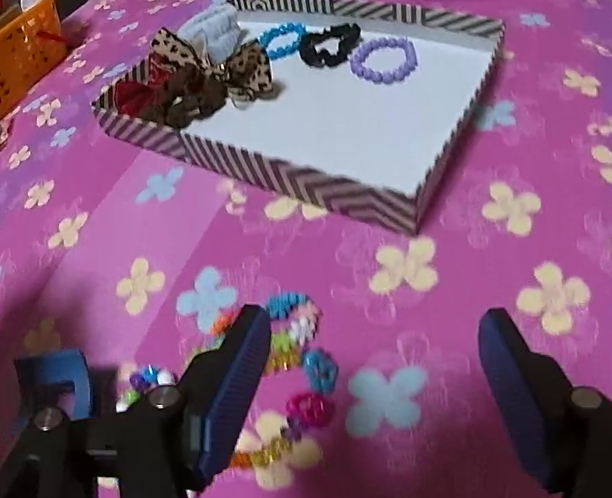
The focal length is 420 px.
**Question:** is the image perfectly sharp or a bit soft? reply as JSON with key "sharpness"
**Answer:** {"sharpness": "a bit soft"}

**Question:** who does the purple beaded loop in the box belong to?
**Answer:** I can't tell who owns it from a photo.

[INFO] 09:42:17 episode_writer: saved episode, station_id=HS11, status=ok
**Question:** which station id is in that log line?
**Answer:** The station id in the log line is HS11.

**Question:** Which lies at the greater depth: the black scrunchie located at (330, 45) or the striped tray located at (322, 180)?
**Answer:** black scrunchie

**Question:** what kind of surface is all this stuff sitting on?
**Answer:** It's all on a pink-purple surface with a pattern of yellow and blue flowers.

